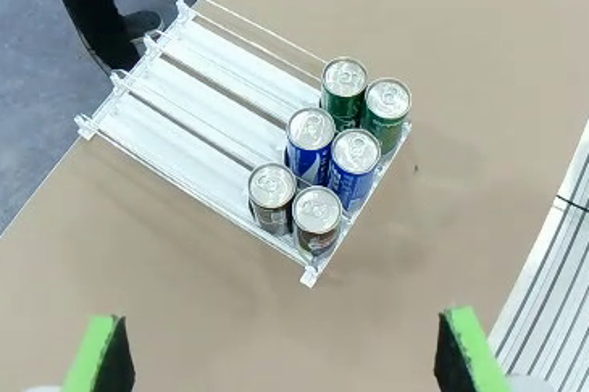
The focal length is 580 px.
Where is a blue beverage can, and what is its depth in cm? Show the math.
Position in the image: (312, 129)
Edges: (288, 146), (330, 146)
Size in the image = 330 - 288 = 42 px
True size ≈ 4.4 cm
Depth = focal length × true size / size in the image = 580 × 4.4 / 42 = 60.8 cm
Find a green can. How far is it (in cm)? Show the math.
Position in the image: (388, 97)
Edges: (365, 108), (404, 121)
Size in the image = √((404 - 365)² + (121 - 108)²) = 41 px
True size ≈ 4.4 cm
Depth = focal length × true size / size in the image = 580 × 4.4 / 41 = 62.2 cm
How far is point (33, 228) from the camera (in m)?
0.720
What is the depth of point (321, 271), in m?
0.689
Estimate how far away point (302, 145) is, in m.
0.608
